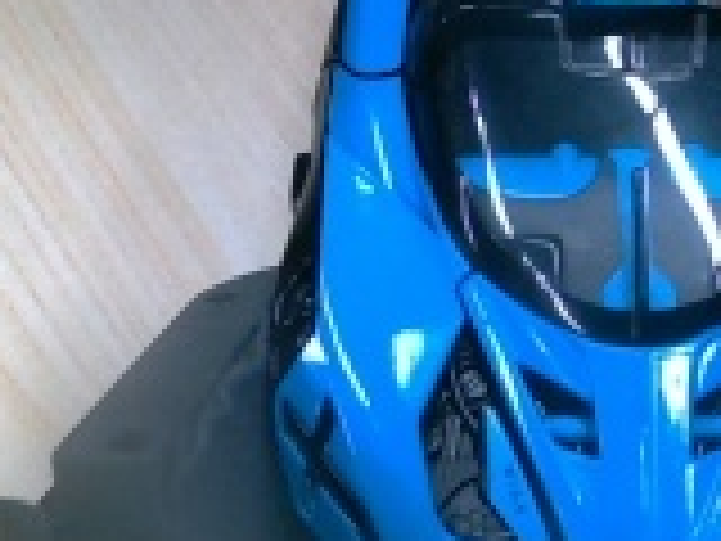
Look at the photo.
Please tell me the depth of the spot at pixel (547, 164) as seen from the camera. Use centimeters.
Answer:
9.3 centimeters.
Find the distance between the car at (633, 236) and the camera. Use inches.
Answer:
3.5 inches.
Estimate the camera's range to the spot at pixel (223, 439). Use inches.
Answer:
2.9 inches.
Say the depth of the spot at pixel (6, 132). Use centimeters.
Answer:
14.1 centimeters.
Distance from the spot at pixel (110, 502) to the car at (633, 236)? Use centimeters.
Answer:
5.0 centimeters.
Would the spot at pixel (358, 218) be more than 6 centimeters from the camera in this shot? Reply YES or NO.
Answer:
YES.
